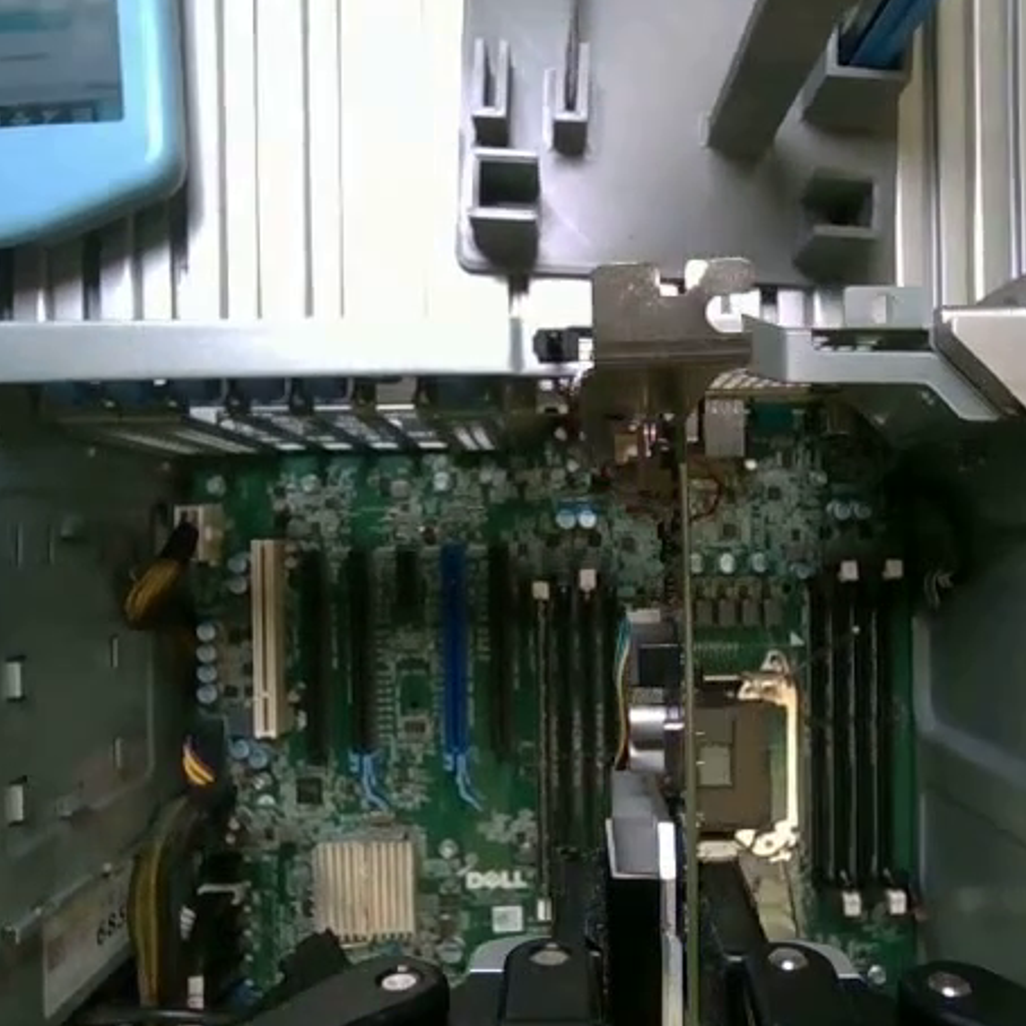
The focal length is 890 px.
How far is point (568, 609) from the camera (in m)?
0.395
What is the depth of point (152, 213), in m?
0.411
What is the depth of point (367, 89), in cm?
41.6
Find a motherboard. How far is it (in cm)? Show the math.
Position in the image: (414, 636)
Edge pixels: (203, 720), (907, 686)
Apparent size = √((907 - 203)² + (720 - 686)²) = 705 px
True size ≈ 31.7 cm
Distance from the camera = focal length · true size / apparent size = 890 · 31.7 / 705 = 40.0 cm
